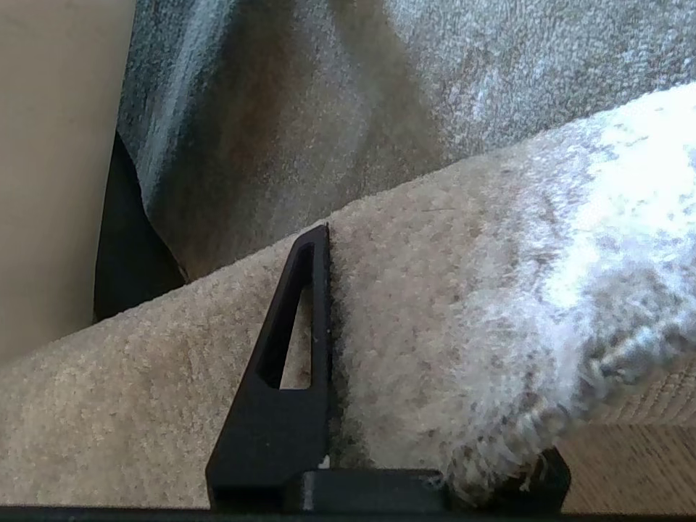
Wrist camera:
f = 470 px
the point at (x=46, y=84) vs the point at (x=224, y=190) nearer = The point at (x=46, y=84)
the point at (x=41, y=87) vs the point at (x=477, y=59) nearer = The point at (x=41, y=87)
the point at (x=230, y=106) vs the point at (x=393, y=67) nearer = The point at (x=393, y=67)
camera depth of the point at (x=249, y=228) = 37 centimetres
